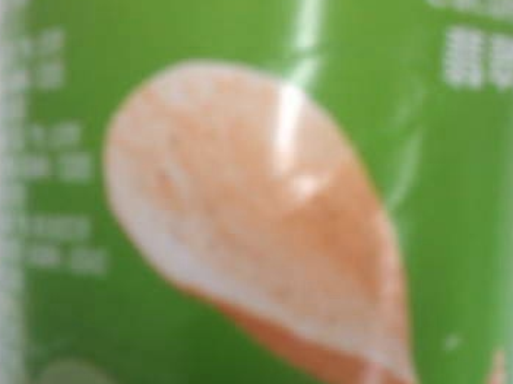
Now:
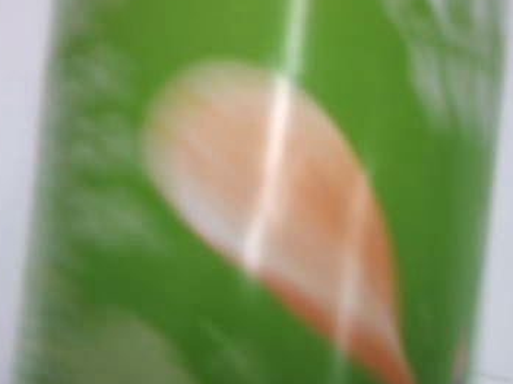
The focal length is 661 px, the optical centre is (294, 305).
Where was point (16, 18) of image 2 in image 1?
out of view
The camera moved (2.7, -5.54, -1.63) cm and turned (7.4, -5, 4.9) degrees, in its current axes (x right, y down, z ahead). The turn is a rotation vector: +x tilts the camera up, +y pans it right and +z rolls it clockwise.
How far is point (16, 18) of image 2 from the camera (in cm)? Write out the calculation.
In image 1: out of view, so can't triangulate
Estimated depth ≈ 14.2 cm
